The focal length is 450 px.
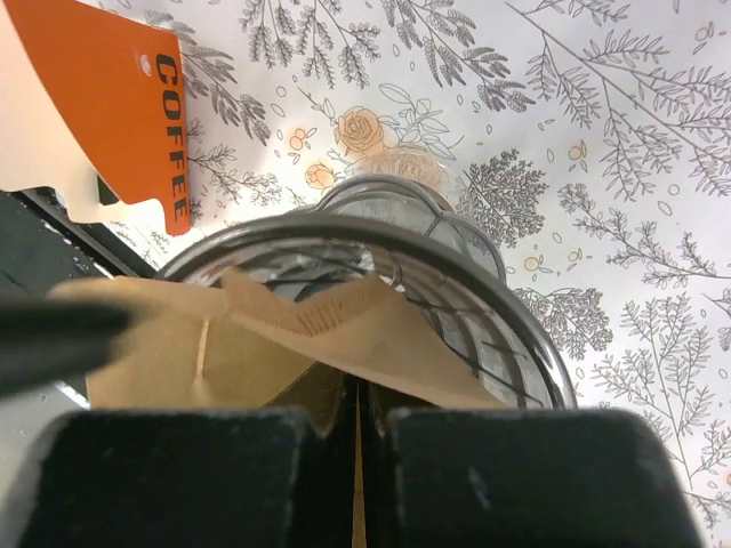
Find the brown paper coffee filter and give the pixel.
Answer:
(377, 343)

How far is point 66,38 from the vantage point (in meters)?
0.187

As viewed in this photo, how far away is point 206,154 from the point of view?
0.300 meters

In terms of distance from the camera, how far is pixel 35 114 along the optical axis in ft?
0.783

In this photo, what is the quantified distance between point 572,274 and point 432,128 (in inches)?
5.13

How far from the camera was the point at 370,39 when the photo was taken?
0.861 feet

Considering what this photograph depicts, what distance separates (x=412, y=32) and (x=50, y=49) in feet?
0.593

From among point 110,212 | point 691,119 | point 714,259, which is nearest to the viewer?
point 691,119

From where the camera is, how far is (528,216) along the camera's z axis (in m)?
0.281

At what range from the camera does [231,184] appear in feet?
0.998

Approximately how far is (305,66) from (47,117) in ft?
0.486

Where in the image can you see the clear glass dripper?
(490, 314)

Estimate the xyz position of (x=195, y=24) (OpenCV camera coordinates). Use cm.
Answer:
(-10.4, -15.6, 27.5)

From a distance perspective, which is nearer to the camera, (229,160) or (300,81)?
(300,81)

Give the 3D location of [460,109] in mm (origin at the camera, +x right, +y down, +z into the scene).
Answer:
(58, -100, 267)

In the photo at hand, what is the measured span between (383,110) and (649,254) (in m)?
0.188

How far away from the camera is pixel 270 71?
0.277m

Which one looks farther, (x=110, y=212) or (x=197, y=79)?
(x=110, y=212)

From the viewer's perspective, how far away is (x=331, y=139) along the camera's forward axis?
0.285 metres
